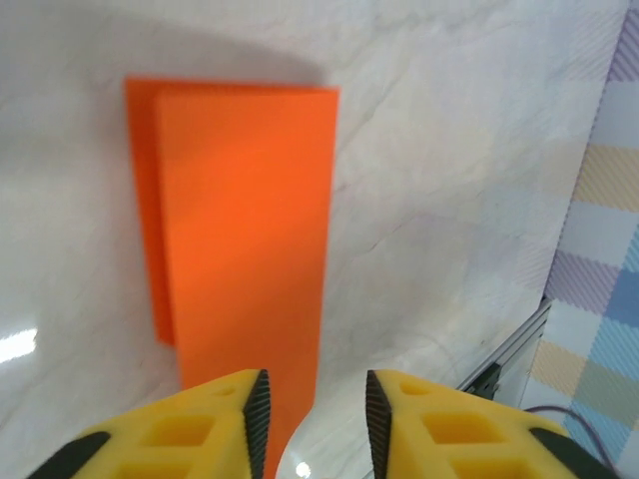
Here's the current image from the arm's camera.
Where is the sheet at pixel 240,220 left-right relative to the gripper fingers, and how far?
left 2.8 cm

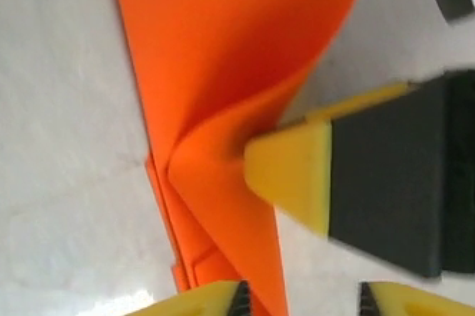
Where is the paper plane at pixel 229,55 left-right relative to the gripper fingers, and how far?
left 2.4 cm

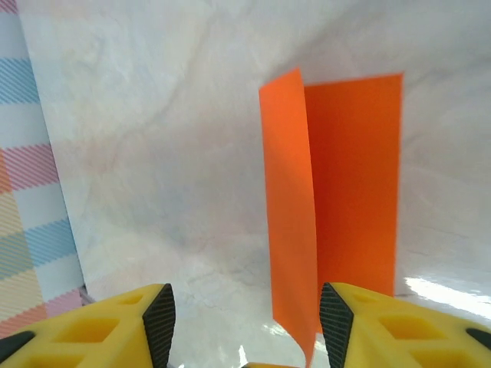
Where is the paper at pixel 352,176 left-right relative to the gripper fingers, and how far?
right 6.8 cm

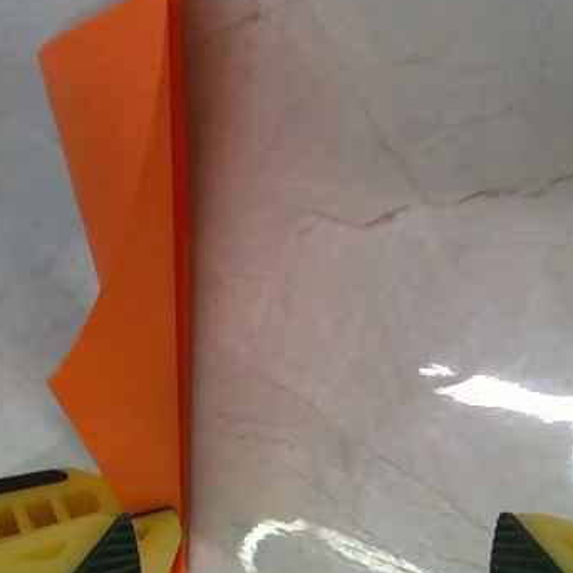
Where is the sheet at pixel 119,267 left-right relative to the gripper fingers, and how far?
left 5.0 cm

